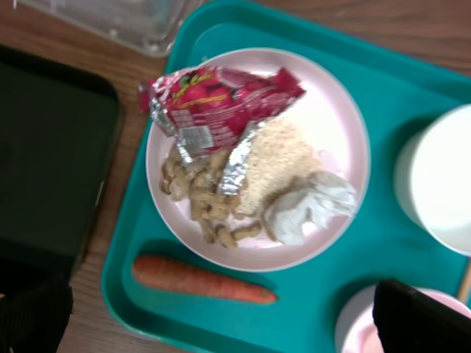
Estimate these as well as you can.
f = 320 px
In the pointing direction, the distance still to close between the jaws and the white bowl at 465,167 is 8 in.
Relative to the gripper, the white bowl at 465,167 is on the right.
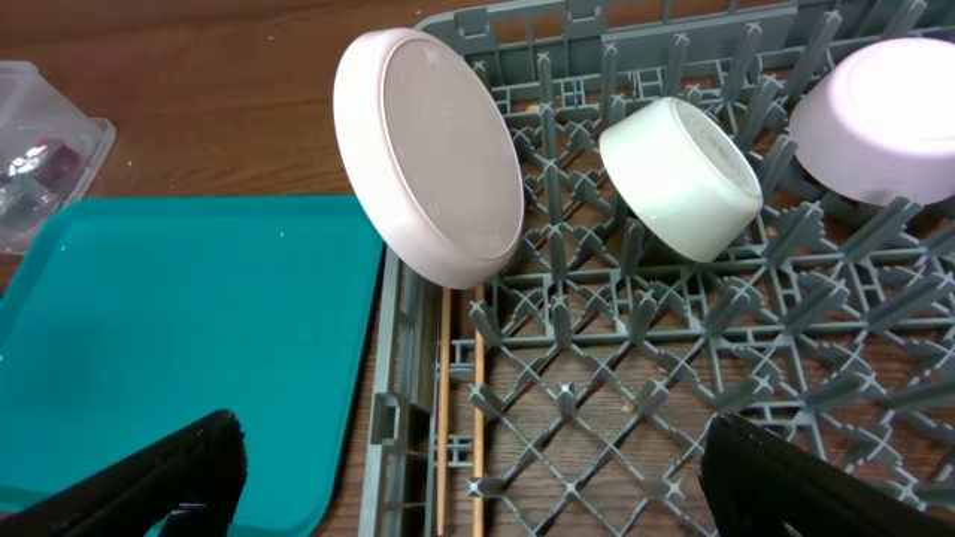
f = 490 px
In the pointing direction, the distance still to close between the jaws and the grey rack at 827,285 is 8 in.
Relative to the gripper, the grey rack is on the right.
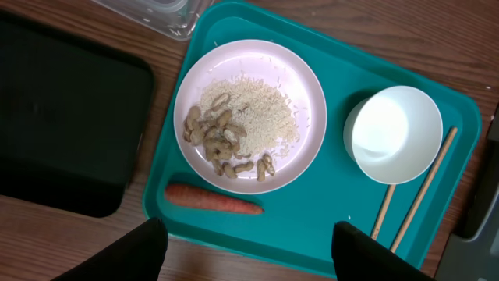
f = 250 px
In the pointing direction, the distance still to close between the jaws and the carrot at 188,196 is 7 in.
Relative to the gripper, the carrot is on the left.
